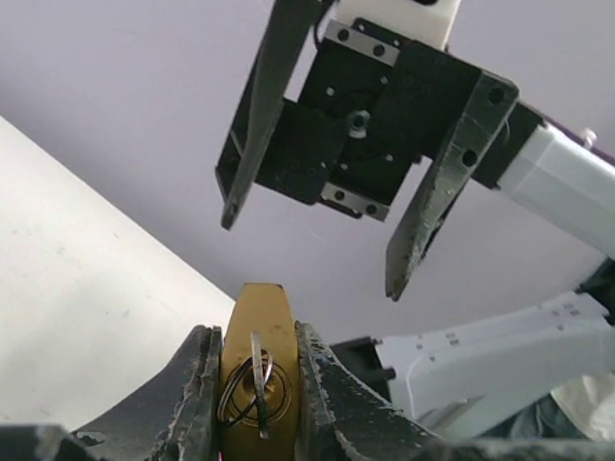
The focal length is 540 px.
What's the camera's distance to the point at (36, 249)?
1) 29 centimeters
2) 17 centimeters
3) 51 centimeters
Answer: 3
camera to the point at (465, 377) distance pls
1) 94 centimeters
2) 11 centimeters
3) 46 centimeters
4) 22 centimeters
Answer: 3
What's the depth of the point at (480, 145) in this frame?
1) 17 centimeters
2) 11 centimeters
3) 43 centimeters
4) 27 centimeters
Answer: 4
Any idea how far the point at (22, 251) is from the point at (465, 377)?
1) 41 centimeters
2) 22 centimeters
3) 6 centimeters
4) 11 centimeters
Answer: 1
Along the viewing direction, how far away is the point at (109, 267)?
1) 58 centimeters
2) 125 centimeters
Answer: 1
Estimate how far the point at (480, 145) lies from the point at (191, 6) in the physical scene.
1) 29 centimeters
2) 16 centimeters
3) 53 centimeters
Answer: 3
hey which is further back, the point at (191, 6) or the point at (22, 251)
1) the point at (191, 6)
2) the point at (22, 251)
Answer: 1
